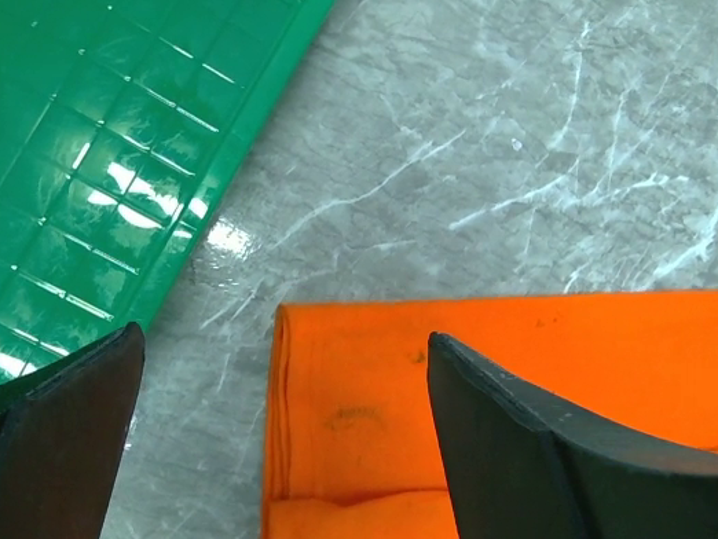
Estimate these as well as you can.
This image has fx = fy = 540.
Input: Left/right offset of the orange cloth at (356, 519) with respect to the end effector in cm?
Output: Right by 3.4 cm
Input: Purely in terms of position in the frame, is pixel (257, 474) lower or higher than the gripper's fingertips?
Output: Lower
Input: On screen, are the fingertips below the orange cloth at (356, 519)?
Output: No
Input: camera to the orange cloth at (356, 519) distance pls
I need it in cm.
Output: 29.1 cm
